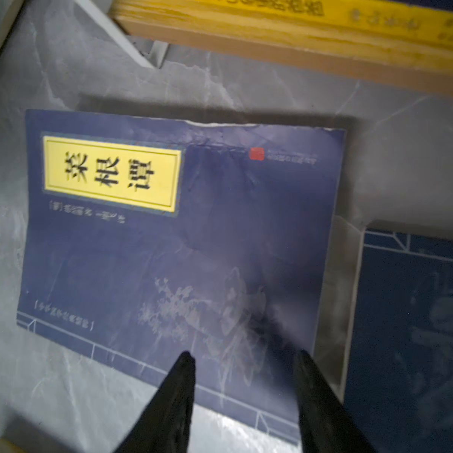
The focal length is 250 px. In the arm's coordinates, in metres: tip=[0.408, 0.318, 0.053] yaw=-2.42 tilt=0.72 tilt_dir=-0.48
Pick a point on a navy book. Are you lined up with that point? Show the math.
Navy book: at (181, 216)
Going straight down, the gripper lands at: (255, 345)
Gap right in the image ≈ -0.037 m
Gap up in the image ≈ 0.059 m
Image right, in the arm's axes = (cos(yaw), sin(yaw)) = (cos(-2.42), sin(-2.42)) = (-0.751, -0.661)
Image up, in the arm's axes = (-sin(yaw), cos(yaw)) = (0.661, -0.751)
Move = gap right × image right + gap up × image up = -0.037 × (-0.751, -0.661) + 0.059 × (0.661, -0.751) = (0.067, -0.020) m
New position = tip + move = (0.408, 0.318) + (0.067, -0.020) = (0.475, 0.298) m
Length of the move = √(0.067² + (-0.020)²) = 0.070 m
Lined up (within 0.02 m)? 0.070 ≥ 0.02, so no
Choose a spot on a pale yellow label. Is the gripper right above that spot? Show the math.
Pale yellow label: at (110, 172)
Going straight down, the gripper lands at: (255, 345)
Gap right in the image ≈ -0.080 m
Gap up in the image ≈ 0.084 m
Image right, in the arm's axes = (cos(yaw), sin(yaw)) = (cos(-2.42), sin(-2.42)) = (-0.751, -0.661)
Image up, in the arm's axes = (-sin(yaw), cos(yaw)) = (0.661, -0.751)
Move = gap right × image right + gap up × image up = -0.080 × (-0.751, -0.661) + 0.084 × (0.661, -0.751) = (0.116, -0.010) m
New position = tip + move = (0.408, 0.318) + (0.116, -0.010) = (0.524, 0.308) m
Length of the move = √(0.116² + (-0.010)²) = 0.116 m
Lined up (within 0.02 m)? 0.116 ≥ 0.02, so no
